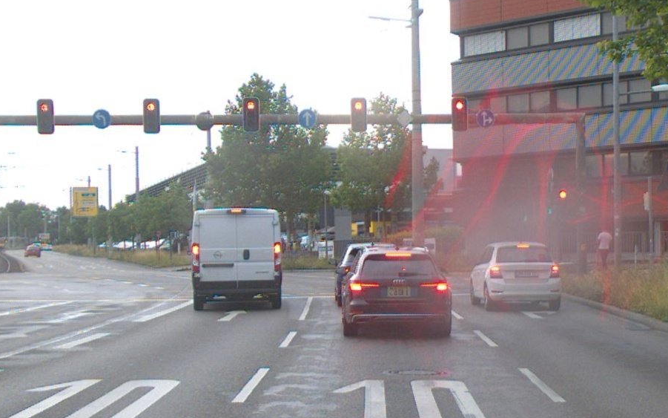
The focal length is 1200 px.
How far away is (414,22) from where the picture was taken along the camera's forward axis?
175 ft

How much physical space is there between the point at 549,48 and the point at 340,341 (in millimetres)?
56272

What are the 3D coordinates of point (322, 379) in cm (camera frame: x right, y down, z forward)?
(-12, 180, 1327)

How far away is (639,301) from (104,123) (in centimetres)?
2065

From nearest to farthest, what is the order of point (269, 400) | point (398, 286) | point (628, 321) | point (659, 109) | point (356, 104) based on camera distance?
point (269, 400) → point (398, 286) → point (628, 321) → point (356, 104) → point (659, 109)

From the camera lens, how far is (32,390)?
40.8 feet

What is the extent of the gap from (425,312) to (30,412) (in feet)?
29.3

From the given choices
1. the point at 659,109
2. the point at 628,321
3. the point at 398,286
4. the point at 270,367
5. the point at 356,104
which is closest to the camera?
the point at 270,367

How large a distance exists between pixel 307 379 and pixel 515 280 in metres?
13.0

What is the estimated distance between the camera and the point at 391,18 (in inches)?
2104

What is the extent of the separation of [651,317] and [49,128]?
22893mm

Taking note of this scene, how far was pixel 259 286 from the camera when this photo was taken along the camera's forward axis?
27532 millimetres

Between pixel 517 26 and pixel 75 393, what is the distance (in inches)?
2580

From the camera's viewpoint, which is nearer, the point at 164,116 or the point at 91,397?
the point at 91,397

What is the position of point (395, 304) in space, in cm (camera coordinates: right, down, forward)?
(98, 144, 1891)

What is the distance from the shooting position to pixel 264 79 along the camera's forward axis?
71371 mm

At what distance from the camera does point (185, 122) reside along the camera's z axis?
128 feet

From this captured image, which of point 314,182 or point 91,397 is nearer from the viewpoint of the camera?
point 91,397

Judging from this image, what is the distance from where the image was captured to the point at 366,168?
2440 inches

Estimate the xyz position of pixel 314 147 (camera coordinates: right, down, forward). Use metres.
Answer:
(-1.08, -3.43, 70.64)

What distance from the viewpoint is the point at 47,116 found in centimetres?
3865

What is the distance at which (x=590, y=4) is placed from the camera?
705 inches

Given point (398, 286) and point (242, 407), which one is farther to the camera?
point (398, 286)
